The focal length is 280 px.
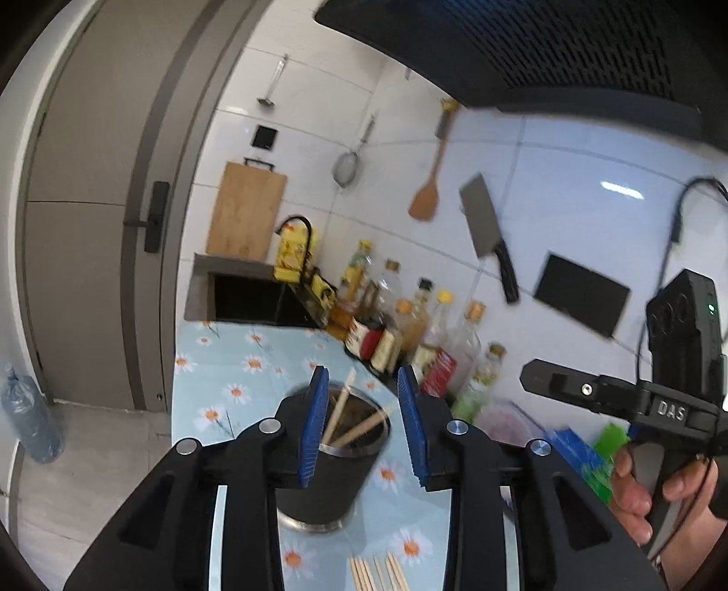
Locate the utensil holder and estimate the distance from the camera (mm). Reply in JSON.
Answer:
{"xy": [335, 459], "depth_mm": 207}

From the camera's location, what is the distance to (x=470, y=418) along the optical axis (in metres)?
0.48

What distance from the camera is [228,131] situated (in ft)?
2.70

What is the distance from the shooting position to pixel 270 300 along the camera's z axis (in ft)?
3.66

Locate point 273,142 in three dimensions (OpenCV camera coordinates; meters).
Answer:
(-0.361, -0.631, 0.927)

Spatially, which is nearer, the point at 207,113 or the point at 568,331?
the point at 568,331

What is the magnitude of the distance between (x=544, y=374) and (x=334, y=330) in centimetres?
68.9

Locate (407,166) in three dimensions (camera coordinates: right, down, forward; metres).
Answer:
(0.125, -0.416, 0.772)

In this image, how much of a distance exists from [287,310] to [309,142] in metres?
0.69

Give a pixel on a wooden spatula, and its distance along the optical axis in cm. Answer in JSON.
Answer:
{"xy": [425, 202], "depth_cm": 68.9}

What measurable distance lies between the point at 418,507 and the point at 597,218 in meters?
0.55

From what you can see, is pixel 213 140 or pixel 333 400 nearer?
pixel 333 400

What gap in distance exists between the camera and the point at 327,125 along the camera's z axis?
3.252ft

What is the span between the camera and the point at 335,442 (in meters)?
0.28

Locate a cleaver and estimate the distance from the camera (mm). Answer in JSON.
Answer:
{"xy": [489, 232], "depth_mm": 523}

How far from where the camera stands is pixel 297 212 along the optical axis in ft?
3.63

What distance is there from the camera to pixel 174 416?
0.33 metres

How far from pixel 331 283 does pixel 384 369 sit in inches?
22.34

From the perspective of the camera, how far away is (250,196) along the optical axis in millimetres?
967

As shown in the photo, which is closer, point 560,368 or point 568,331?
point 560,368

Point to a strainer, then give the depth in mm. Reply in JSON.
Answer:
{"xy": [348, 166], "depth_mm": 980}
